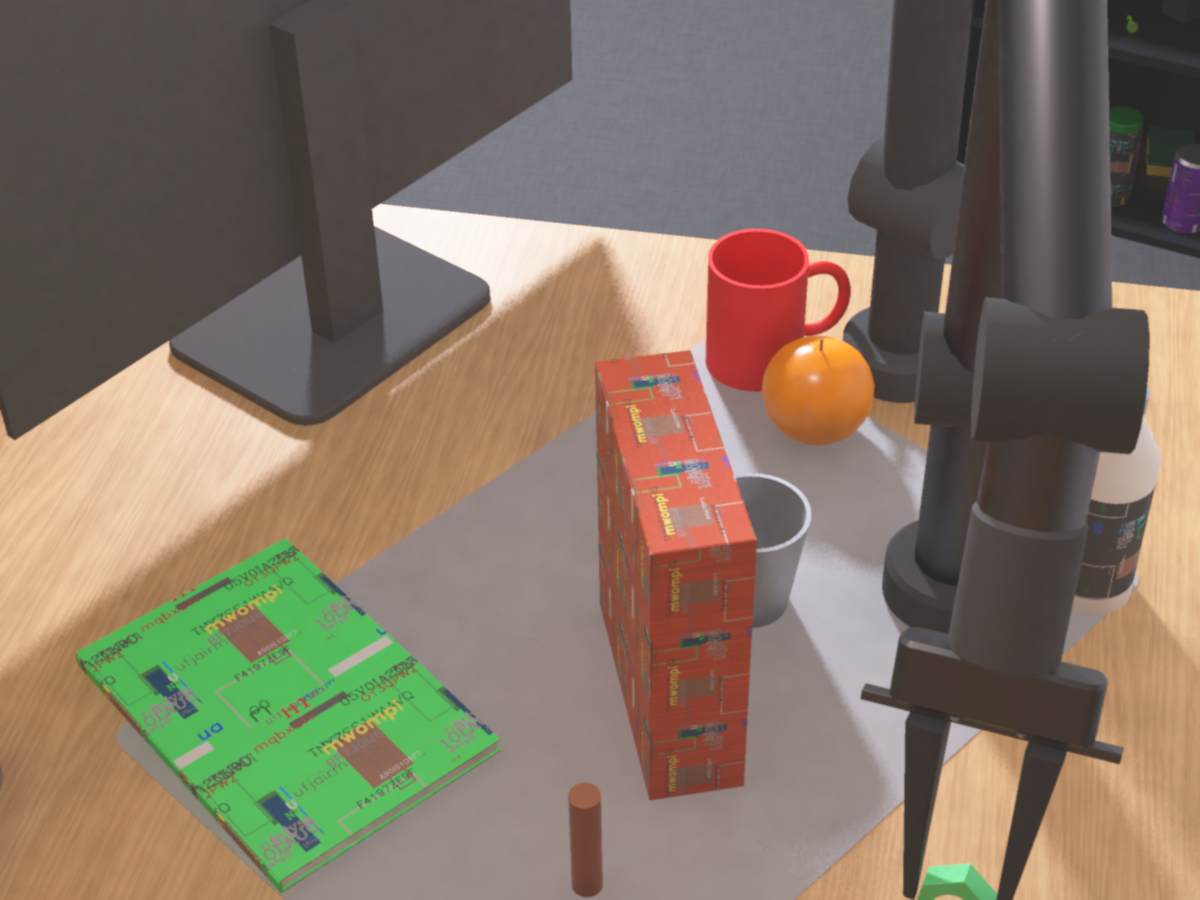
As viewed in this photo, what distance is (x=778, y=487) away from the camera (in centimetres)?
130.3

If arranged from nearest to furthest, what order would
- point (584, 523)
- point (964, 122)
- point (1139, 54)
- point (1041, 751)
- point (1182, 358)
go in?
point (1041, 751)
point (584, 523)
point (1182, 358)
point (1139, 54)
point (964, 122)

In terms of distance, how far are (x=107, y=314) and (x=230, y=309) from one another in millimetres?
213

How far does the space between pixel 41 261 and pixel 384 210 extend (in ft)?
1.449

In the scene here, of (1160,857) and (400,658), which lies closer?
(1160,857)

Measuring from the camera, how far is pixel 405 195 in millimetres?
3112

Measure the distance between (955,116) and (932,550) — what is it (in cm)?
30.1

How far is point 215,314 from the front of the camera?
1566 millimetres

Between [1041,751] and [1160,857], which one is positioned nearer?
[1041,751]

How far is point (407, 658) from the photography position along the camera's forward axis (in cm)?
128.2

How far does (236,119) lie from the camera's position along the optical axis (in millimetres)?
1385

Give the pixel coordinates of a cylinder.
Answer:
(585,839)

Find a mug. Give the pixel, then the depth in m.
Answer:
[761,311], 1.448 m

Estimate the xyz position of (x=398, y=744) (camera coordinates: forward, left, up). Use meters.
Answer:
(1.227, 0.125, -0.183)

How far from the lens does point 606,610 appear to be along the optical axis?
1.297 m

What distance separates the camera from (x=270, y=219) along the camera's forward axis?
145.6cm

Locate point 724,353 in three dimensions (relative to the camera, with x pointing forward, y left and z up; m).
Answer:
(1.486, -0.094, 0.073)

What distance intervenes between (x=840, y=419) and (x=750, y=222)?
5.476ft

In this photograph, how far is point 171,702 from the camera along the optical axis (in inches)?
49.45
